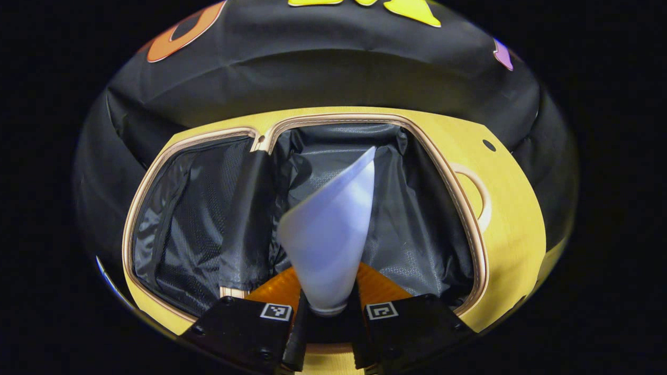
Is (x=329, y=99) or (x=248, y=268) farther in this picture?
(x=329, y=99)

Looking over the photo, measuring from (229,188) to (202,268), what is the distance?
108 mm

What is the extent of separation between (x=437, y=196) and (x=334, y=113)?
18.7 centimetres

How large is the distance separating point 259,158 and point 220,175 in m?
0.064

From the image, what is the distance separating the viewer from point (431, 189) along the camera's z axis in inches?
7.05

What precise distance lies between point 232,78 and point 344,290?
43.0 centimetres

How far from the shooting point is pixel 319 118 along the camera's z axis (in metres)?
0.221

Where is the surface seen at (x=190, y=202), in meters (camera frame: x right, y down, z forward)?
(-0.175, 0.021, 0.149)

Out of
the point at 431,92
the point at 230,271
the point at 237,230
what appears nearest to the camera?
the point at 230,271

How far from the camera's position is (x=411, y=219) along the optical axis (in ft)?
0.632

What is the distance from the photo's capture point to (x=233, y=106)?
29.9cm

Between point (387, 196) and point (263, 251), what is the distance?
0.167 meters

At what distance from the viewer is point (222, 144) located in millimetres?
204

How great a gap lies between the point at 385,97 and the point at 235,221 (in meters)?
0.403

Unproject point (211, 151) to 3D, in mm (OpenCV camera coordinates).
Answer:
(-182, -62, 197)

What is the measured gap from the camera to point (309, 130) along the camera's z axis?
23.1cm

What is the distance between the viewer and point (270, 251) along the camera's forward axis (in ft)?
0.466

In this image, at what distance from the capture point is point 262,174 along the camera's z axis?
0.525 feet

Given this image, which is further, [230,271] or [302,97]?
[302,97]

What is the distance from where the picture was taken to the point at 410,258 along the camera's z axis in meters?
0.170

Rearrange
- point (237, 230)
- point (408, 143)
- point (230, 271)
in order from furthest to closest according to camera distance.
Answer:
point (408, 143), point (237, 230), point (230, 271)

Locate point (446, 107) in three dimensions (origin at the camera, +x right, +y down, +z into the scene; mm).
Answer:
(319, -258, 341)
